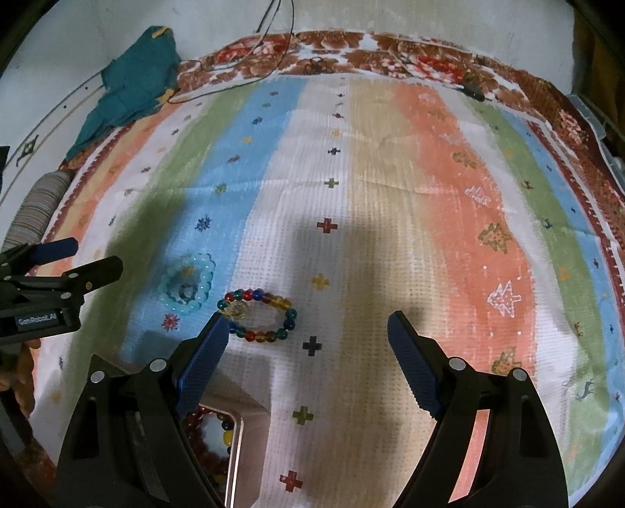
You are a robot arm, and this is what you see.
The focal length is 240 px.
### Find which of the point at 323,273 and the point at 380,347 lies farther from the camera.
The farther one is the point at 323,273.

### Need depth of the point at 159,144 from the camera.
Depth: 0.377m.

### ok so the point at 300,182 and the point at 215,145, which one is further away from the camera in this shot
the point at 215,145

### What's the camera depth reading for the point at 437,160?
I'd estimate 0.278m.

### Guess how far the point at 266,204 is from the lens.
About 0.258m from the camera.

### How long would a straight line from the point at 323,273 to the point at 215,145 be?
About 0.289m, straight-line.

